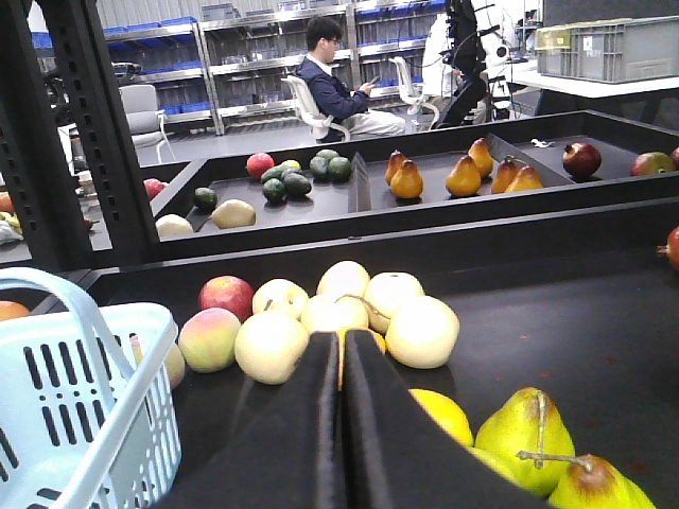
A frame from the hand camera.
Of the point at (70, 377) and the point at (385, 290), the point at (385, 290) is lower.
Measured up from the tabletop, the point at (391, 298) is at two inches.
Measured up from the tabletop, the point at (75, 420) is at two inches.
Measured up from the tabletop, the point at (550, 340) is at zero inches.
